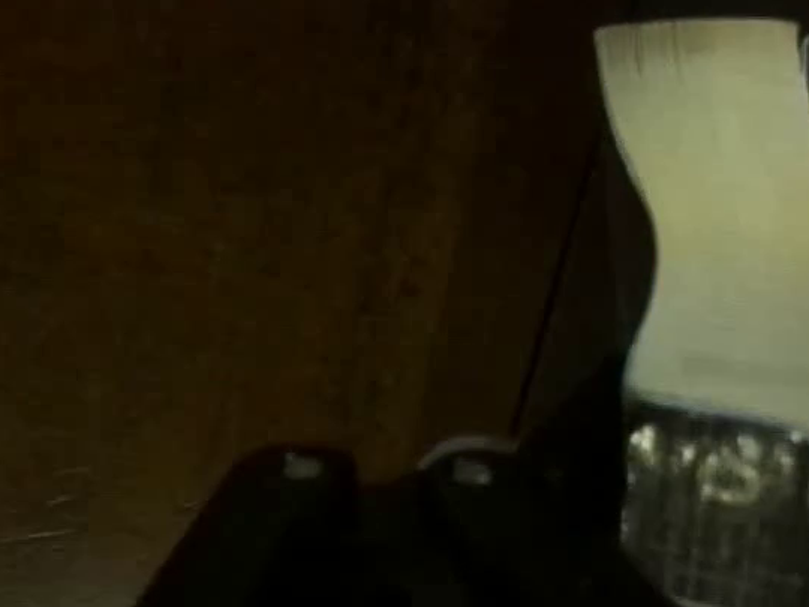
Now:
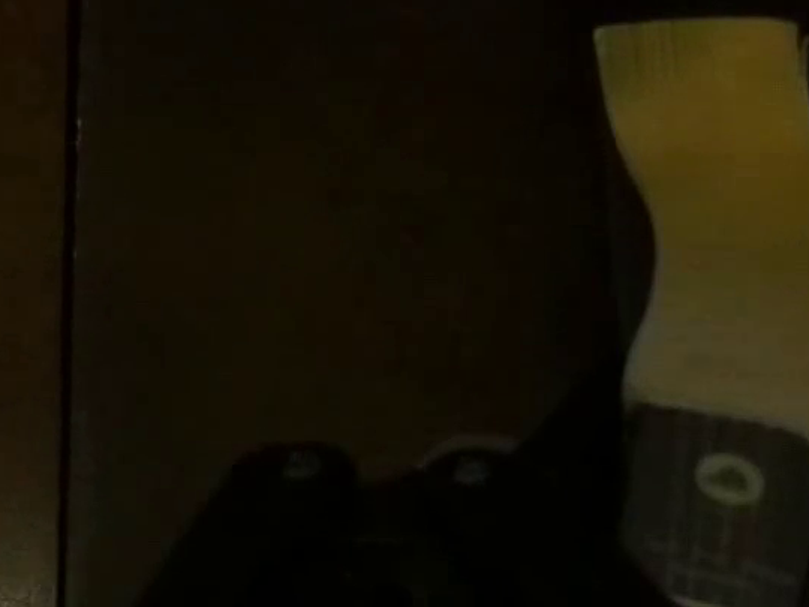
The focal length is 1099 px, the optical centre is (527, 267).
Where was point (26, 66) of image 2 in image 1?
[511, 324]
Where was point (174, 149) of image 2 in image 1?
[593, 370]
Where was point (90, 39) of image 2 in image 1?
[556, 307]
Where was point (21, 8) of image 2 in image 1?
[518, 290]
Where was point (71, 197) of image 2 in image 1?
[517, 401]
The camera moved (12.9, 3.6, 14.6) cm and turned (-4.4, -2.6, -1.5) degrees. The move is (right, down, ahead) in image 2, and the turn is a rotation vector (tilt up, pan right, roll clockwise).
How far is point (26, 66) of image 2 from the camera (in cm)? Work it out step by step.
Same point in image 1: (511, 324)
Lens distortion: small
With the camera's turn undone = (511, 324) rotated by (4.4, 2.6, 1.5) degrees = (561, 240)
Shift in x = 561 - 26 = 535 px
Pixels from centre = 561 - 527 = 34 px
Depth = (focal length * move right - pixels from centre * move ahead) / shift = (1099 * 12.9 - 34 * 14.6) / 535 = (14177.1 - 496.4) / 535 = 13680.7 / 535 = 25.6 cm
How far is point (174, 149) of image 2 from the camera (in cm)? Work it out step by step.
Same point in image 1: (593, 370)
Lens distortion: small
With the camera's turn undone = (593, 370) rotated by (4.4, 2.6, 1.5) degrees = (641, 288)
Shift in x = 641 - 174 = 467 px
Pixels from centre = 641 - 527 = 114 px
Depth = (focal length * move right - pixels from centre * move ahead) / shift = (1099 * 12.9 - 114 * 14.6) / 467 = (14177.1 - 1664.4) / 467 = 12512.7 / 467 = 26.8 cm
